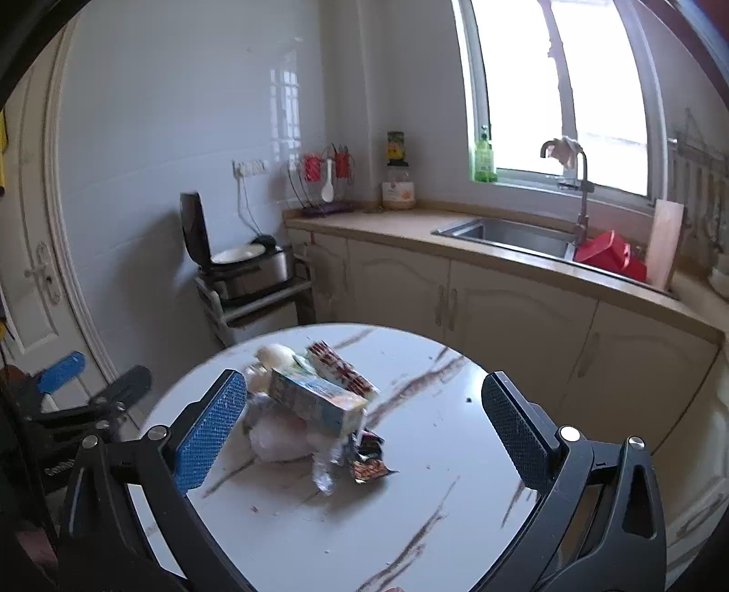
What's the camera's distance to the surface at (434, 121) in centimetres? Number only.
107.8
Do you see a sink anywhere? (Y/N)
Y
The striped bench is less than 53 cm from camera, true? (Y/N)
not visible
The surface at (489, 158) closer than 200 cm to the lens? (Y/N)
Y
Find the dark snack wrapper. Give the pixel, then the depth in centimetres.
(369, 465), 25.3 cm
